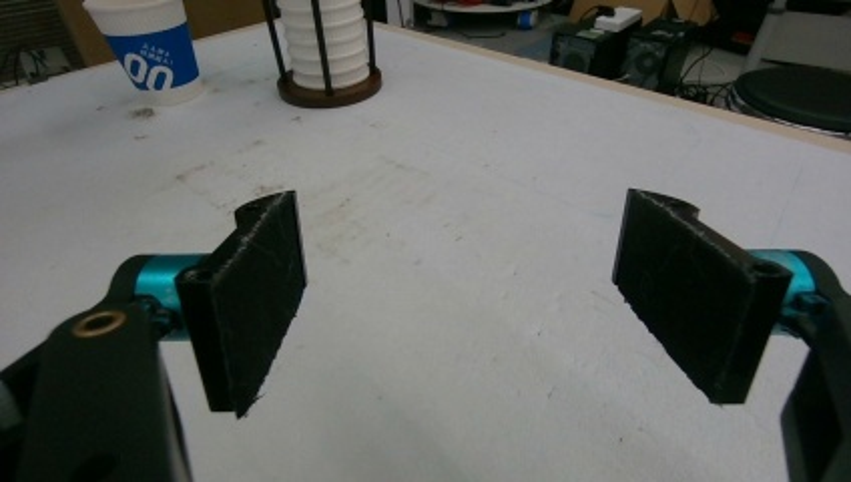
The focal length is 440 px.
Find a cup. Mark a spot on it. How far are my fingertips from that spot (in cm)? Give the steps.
Where the fingertips would meet: at (459, 265), depth ≈ 11.2 cm
Cup: at (143, 25), depth ≈ 38.7 cm
Forward = object depth - fingertip depth = 38.7 - 11.2 = 27.5 cm
Right of the fingertips ≈ -26.1 cm
Down from the fingertips ≈ -19.9 cm
Total distance = sqrt(forward^2 + right^2 + down^2) = sqrt(27.5^2 + (-26.1)^2 + (-19.9)^2) = 42.8 cm
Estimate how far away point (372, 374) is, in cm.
20.1
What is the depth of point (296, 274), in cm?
10.9
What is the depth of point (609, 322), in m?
0.22
